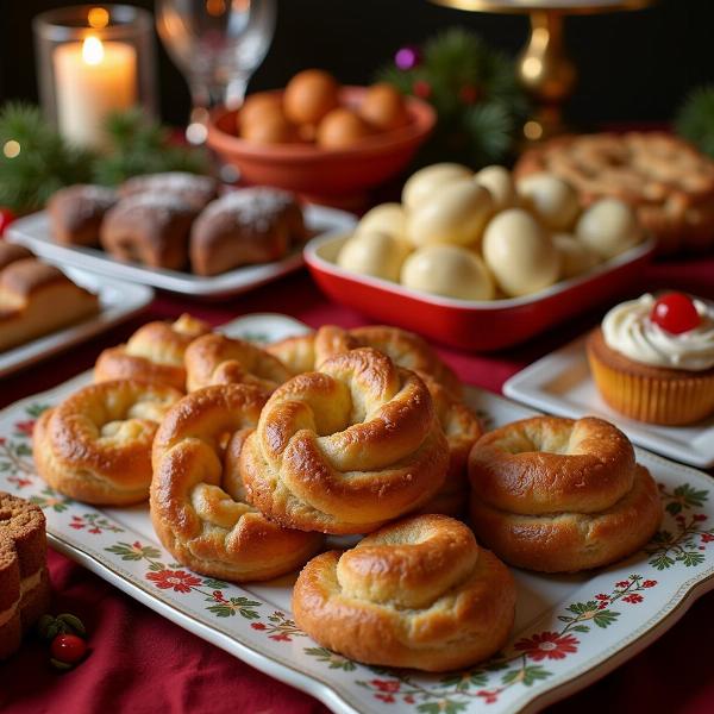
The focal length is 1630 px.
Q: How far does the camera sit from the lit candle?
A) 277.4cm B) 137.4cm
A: B
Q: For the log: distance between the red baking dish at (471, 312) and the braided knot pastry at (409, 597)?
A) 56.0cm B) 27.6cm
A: B
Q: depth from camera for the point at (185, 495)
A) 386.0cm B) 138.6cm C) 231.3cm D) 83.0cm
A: D
